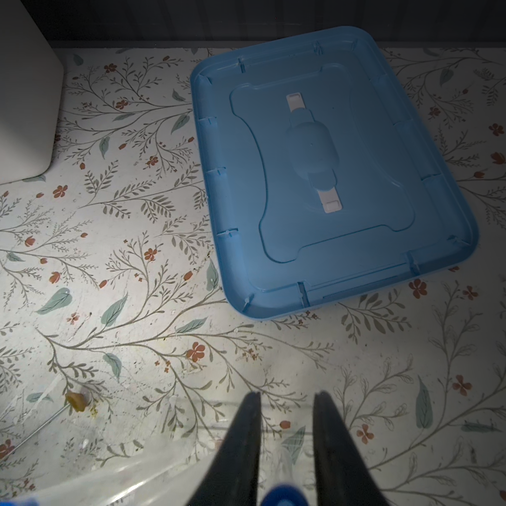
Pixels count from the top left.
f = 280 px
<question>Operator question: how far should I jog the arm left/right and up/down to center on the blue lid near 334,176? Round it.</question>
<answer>Needs 6 cm right and 1 cm up to point at the blue lid near 334,176.</answer>
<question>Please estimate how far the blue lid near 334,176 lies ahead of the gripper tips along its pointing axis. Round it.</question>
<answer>I'd say 24 cm.</answer>
